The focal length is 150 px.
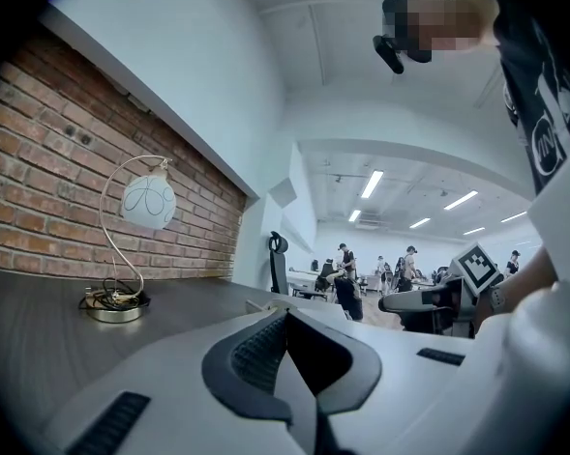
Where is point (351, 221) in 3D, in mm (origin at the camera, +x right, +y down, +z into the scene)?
(2368, -220, 4919)

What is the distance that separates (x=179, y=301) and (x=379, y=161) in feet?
11.836

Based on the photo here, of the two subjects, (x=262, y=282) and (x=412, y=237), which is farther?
(x=412, y=237)

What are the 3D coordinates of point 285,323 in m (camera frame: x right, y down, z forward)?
(0.001, 0.073, 0.098)

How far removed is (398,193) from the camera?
3493mm

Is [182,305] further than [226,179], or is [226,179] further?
[226,179]

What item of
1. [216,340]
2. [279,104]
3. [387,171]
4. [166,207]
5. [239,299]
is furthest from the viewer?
[387,171]

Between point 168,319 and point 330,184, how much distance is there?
4.019m

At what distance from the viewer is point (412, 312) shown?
16.3cm

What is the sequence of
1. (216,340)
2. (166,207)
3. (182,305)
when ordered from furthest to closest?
(182,305), (166,207), (216,340)

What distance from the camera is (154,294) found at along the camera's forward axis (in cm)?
37.2

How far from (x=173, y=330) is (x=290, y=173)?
4.080 feet

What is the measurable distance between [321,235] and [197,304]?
4.863 meters

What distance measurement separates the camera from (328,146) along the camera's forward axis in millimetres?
1416

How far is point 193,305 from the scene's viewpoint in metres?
0.392

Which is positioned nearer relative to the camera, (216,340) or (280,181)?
(216,340)

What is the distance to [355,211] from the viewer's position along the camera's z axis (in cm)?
461.6

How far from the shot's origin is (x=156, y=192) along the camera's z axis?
0.831 feet

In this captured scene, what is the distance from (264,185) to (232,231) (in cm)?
46.3

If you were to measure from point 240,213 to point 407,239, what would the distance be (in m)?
5.843

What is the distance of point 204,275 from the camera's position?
0.815 m

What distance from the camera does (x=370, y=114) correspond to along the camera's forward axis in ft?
4.126

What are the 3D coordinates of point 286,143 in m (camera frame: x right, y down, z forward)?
(0.018, -0.792, 1.273)
